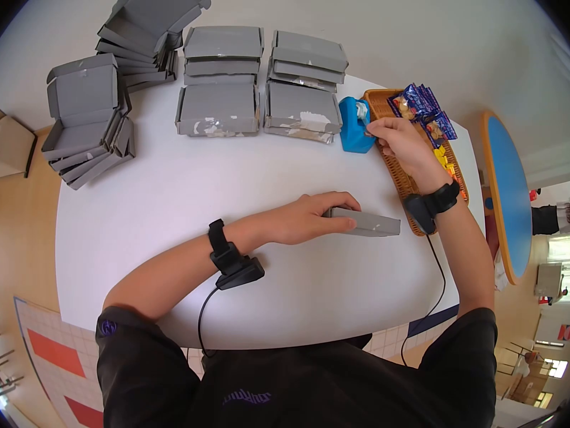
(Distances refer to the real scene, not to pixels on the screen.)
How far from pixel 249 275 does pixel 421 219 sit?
0.279 m

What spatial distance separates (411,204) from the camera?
0.973ft

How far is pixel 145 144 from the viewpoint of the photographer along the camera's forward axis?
0.332 metres

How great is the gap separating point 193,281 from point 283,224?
139mm

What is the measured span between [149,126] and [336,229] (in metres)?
0.381

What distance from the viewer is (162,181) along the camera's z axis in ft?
1.082

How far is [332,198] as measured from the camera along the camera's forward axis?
0.311 metres

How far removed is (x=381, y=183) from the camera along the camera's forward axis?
42.8 centimetres

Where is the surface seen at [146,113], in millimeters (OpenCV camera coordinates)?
(-274, -204, 340)

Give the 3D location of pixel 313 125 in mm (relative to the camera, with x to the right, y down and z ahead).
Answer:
(49, -151, 353)

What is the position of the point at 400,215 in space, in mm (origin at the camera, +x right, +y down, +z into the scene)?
(247, 2, 425)

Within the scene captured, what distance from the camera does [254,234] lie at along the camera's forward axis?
27.4 centimetres

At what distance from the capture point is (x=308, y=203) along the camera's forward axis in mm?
299

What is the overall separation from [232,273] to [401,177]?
373mm

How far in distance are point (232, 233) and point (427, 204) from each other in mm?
291

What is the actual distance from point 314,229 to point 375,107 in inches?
14.41

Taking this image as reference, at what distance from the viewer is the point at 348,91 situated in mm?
445

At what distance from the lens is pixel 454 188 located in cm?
26.1
